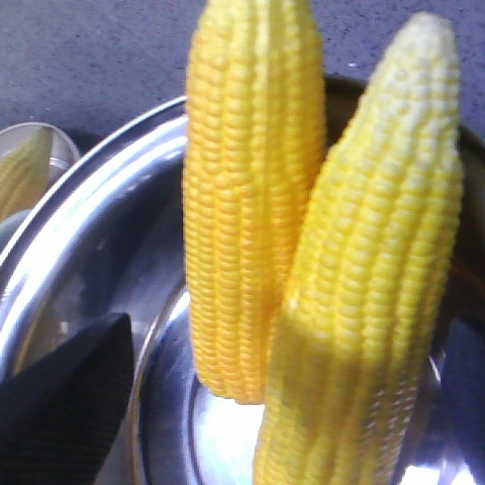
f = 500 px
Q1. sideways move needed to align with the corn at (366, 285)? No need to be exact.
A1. right: 0.02m

